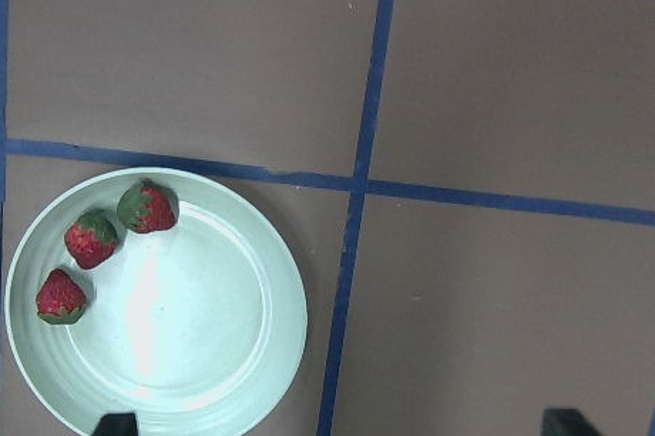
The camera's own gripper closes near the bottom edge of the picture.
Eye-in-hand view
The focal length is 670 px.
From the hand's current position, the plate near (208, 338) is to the left.
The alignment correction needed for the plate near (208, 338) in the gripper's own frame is 74 mm to the left and 71 mm down.
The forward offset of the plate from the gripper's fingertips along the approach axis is 283 mm.
